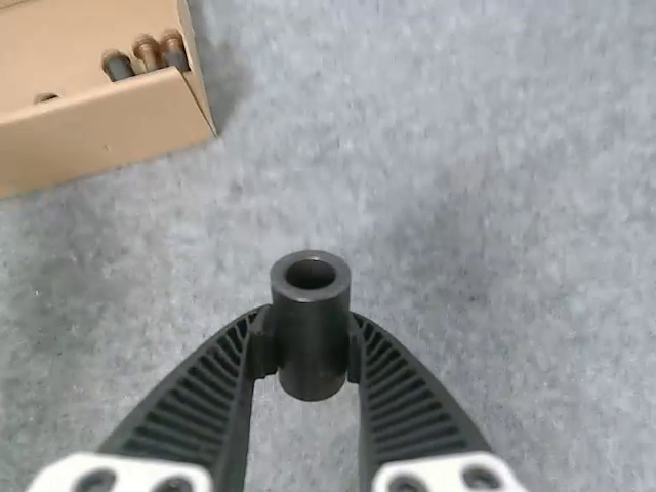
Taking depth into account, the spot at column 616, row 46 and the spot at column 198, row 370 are 37.4 cm apart.
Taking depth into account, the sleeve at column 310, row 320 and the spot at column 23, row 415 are 24.4 cm apart.
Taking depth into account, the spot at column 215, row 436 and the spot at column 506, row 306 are 22.6 cm apart.
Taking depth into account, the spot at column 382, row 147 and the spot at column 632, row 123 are 16.9 cm apart.
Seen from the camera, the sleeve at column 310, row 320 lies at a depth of 11.3 cm.
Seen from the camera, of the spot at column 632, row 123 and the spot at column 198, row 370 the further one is the spot at column 632, row 123.
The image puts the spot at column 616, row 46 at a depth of 33.7 cm.
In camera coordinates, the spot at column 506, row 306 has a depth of 27.5 cm.
